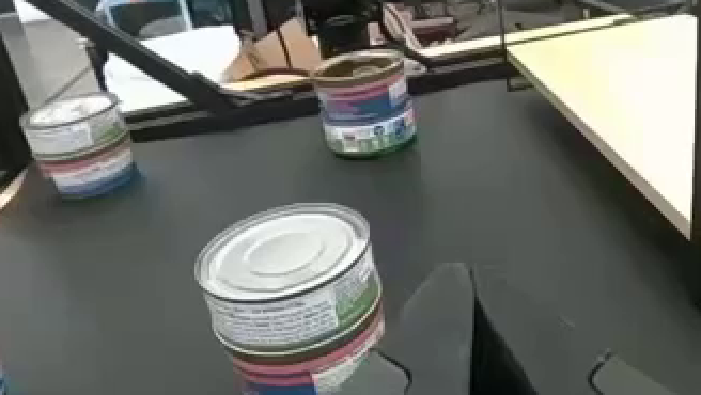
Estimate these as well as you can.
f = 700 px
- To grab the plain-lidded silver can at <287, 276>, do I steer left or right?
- left
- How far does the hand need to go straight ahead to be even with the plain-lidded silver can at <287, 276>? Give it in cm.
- around 18 cm
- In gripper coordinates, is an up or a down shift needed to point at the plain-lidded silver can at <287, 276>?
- down
